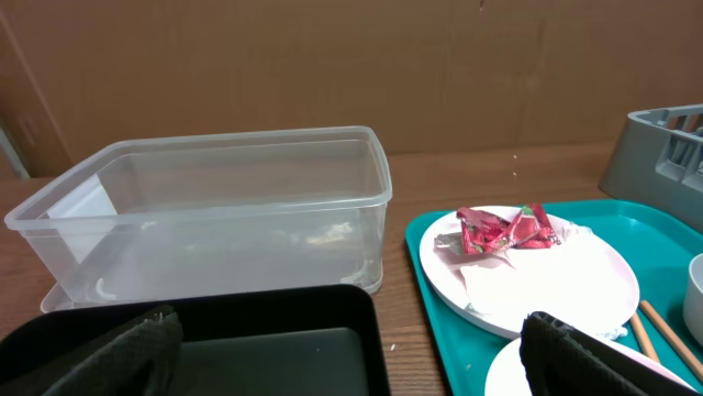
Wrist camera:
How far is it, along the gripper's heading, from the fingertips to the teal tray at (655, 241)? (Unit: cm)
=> 25.4cm
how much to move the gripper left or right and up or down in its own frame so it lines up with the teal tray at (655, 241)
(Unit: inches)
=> right: 13.0in, down: 5.4in
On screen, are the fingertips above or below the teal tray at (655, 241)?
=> below
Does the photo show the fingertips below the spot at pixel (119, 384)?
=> no
